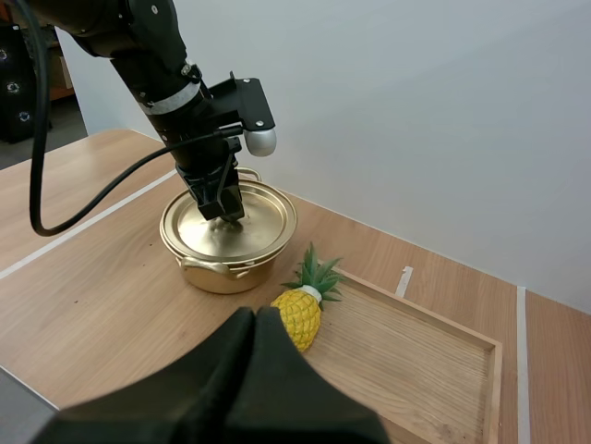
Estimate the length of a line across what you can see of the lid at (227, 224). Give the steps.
Actual size ≈ 17.2 cm
Opposite edges: (163, 238), (295, 210)
Size in pixels = √((295 − 163)² + (238 − 210)²) = 135 px
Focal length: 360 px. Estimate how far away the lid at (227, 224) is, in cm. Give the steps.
Depth = focal length × actual size / size in pixels = 360 × 17.2 / 135 = 45.9 cm
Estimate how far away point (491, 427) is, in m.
0.35
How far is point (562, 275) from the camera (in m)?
0.51
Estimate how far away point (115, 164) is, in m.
0.66
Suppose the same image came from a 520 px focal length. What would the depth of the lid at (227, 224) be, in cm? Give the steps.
Depth = focal length × actual size / size in pixels = 520 × 17.2 / 135 = 66.3 cm
